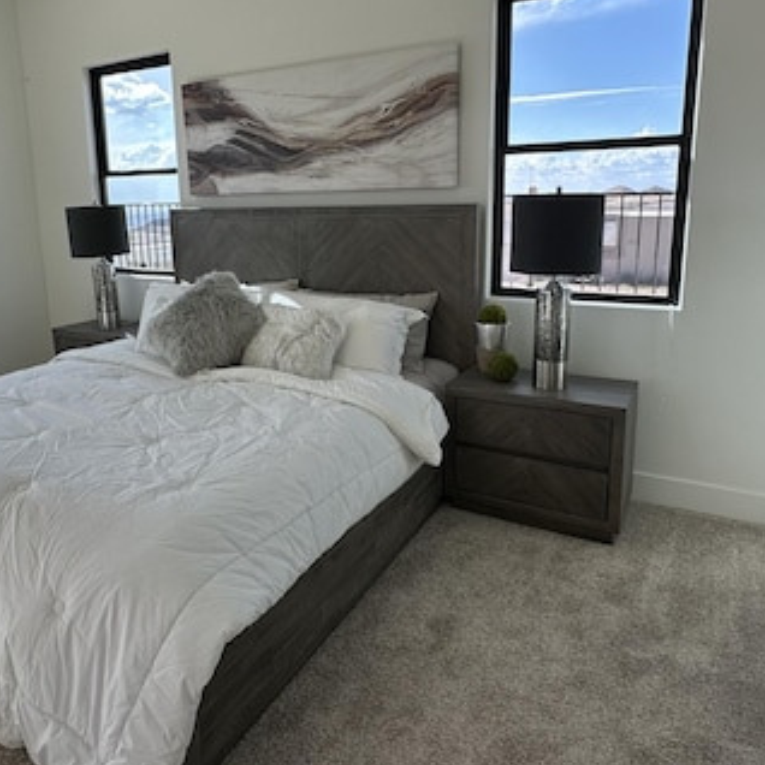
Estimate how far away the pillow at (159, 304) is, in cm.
326.8
